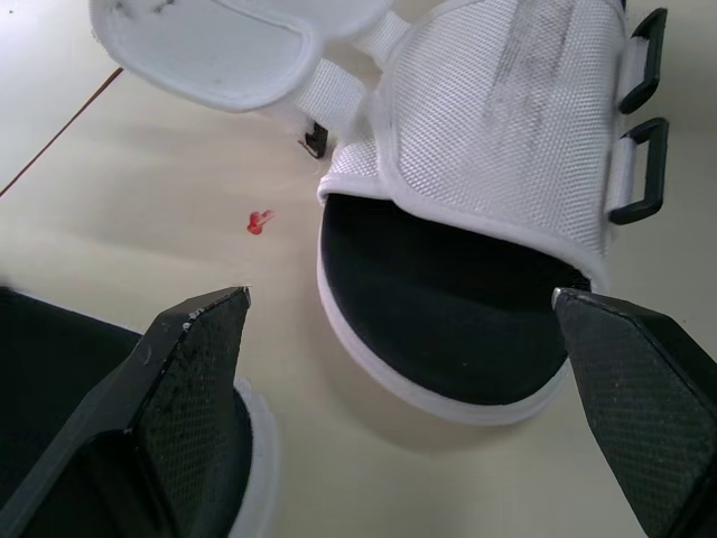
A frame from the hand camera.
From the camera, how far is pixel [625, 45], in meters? approx. 0.165m
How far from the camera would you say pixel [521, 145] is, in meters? approx. 0.138m
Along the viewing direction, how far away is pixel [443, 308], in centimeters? approx. 13.9cm
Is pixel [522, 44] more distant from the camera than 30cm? no
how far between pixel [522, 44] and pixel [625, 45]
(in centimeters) approx. 4.5cm
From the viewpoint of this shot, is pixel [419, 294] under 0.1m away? no
